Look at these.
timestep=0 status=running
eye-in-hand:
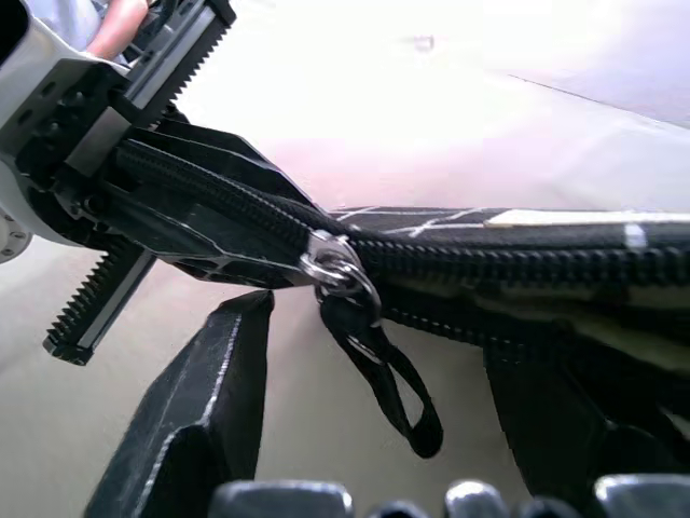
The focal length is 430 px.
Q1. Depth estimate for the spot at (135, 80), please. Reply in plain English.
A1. As far as I can tell, the spot at (135, 80) is 4.3 inches from the camera.

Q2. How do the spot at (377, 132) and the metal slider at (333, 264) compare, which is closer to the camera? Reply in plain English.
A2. In this photo, of the spot at (377, 132) and the metal slider at (333, 264), the one closer to the camera is the metal slider at (333, 264).

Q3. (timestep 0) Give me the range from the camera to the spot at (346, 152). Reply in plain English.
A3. The z-distance from the camera to the spot at (346, 152) is 9.9 inches.

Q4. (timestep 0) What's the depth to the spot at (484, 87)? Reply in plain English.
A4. The camera sees the spot at (484, 87) at a depth of 9.5 inches.

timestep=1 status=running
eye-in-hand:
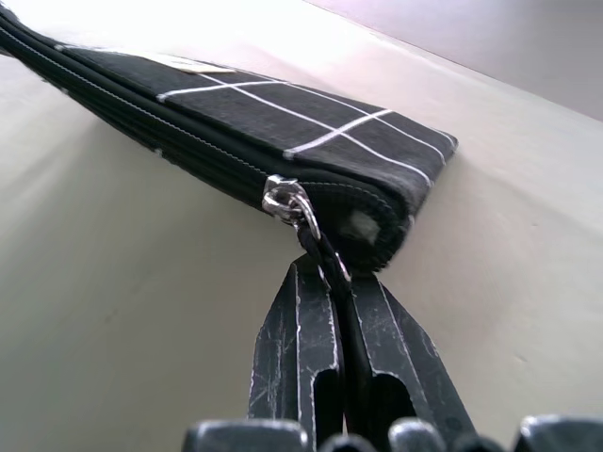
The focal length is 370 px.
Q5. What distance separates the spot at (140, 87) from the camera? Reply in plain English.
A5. The camera sees the spot at (140, 87) at a depth of 4.4 inches.

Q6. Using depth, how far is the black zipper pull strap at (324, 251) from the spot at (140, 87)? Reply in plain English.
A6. Going straight from the black zipper pull strap at (324, 251) to the spot at (140, 87) covers 3.1 inches.

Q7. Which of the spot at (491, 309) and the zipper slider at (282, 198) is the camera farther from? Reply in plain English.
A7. Between the spot at (491, 309) and the zipper slider at (282, 198), the object deeper in the scene is the spot at (491, 309).

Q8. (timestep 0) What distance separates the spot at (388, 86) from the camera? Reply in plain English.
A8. The scene depth at the spot at (388, 86) is 11.0 inches.

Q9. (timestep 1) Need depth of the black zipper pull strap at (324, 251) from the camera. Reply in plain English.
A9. The depth of the black zipper pull strap at (324, 251) is 3.0 inches.

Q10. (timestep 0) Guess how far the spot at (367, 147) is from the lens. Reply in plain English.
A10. The picture puts the spot at (367, 147) at a depth of 9.7 inches.

